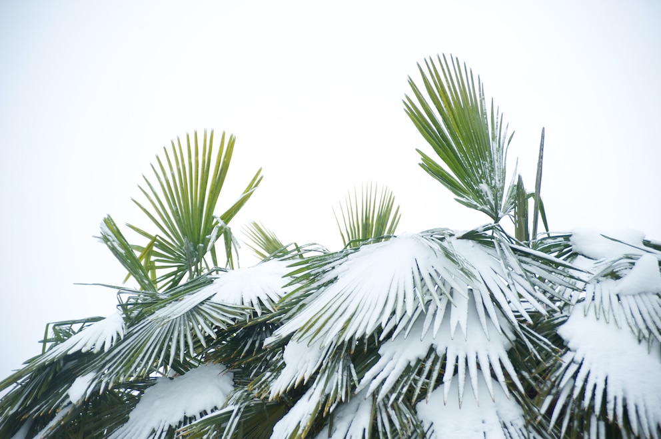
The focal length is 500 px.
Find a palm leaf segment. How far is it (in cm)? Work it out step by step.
Location: (462, 138)
Edges: (429, 60), (498, 219)
Size in the image = sqrt((498 - 429)^2 + (219 - 60)^2) = 173 px
Physical size ≈ 50.0 cm
Distance from the camera = focal length * physical size / size in the image = 500 * 50.0 / 173 = 144.5 cm
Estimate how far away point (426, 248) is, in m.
1.230
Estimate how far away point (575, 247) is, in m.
1.353
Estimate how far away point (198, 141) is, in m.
1.897
